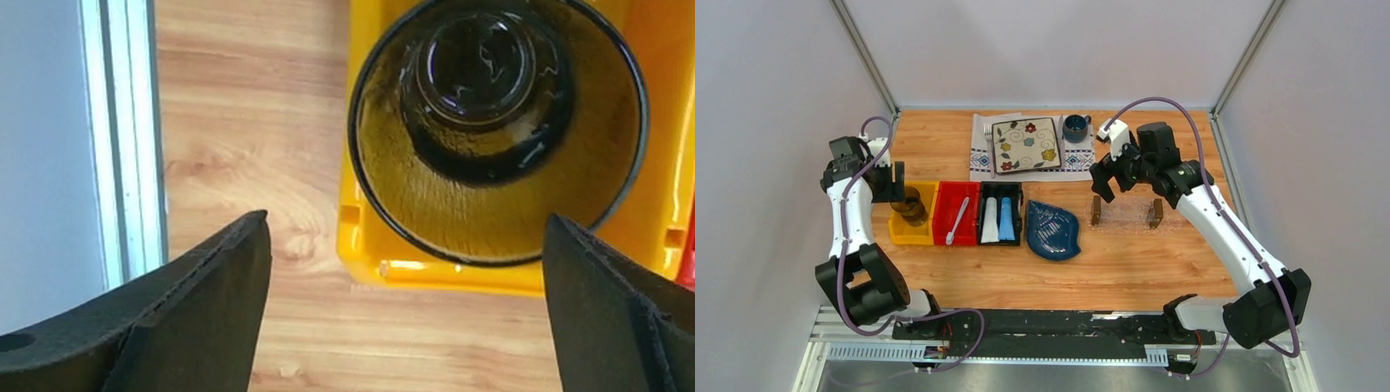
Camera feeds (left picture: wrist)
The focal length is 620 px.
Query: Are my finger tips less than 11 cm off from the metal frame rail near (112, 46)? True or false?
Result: false
